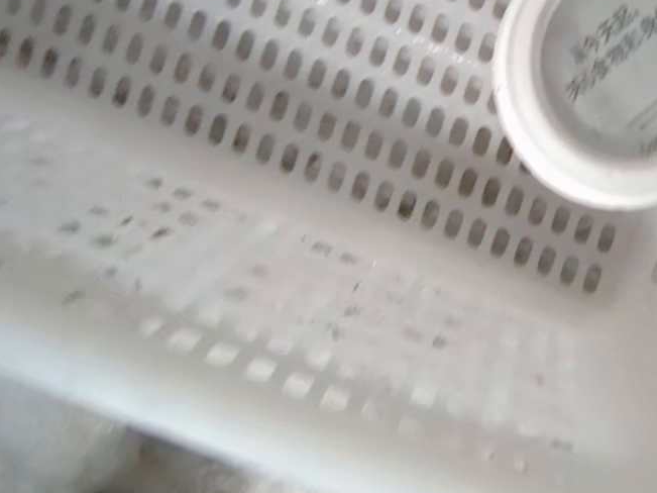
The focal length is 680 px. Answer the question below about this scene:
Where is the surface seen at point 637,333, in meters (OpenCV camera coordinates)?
(0.107, 0.030, 0.224)

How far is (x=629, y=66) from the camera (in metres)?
0.16

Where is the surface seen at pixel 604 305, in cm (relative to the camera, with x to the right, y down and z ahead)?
(10.2, 2.2, 24.0)

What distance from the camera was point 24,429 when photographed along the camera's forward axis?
1.046 feet

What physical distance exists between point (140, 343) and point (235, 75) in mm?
123

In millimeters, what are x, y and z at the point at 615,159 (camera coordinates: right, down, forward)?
(73, -21, 163)

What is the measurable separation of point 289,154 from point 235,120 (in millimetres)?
22

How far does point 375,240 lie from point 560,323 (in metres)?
0.07

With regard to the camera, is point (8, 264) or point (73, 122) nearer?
point (8, 264)

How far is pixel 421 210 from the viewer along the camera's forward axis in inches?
10.19

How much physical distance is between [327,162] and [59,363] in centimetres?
11.3

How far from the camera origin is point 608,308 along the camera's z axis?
0.786ft

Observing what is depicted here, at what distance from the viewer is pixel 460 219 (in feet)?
0.85

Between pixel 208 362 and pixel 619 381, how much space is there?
12.7 cm

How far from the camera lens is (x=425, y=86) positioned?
25.3cm

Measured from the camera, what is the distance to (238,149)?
11.10 inches

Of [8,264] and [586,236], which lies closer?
[8,264]

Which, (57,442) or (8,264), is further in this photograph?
(57,442)

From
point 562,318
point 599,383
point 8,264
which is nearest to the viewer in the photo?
point 8,264

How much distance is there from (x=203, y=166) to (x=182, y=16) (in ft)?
0.17

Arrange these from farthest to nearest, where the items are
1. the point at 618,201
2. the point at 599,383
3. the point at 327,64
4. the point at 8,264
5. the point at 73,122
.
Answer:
1. the point at 73,122
2. the point at 327,64
3. the point at 599,383
4. the point at 8,264
5. the point at 618,201

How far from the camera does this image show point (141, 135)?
28.5 centimetres

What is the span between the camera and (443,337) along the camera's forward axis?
0.21 m
